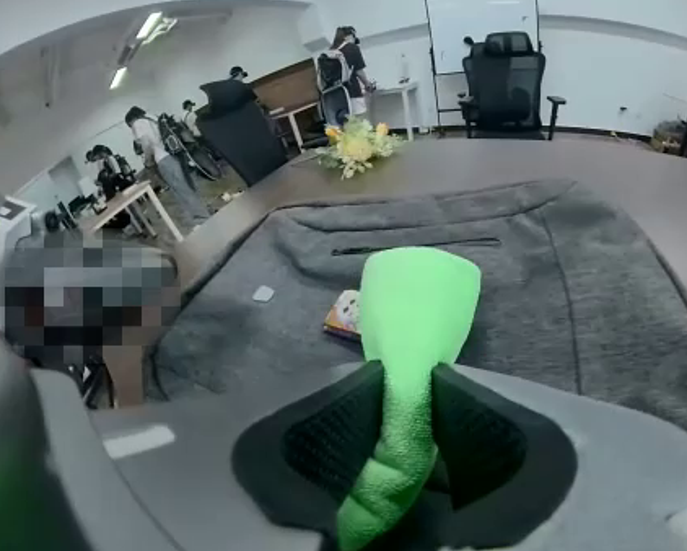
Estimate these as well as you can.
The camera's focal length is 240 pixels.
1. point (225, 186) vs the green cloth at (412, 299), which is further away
Point (225, 186)
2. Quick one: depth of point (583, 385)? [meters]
Around 0.082 meters
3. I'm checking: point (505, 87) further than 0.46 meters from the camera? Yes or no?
Yes
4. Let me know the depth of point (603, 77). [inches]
Around 47.6 inches
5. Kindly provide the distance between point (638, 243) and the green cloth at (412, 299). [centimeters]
Around 15.4 centimeters
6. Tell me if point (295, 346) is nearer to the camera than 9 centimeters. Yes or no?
No
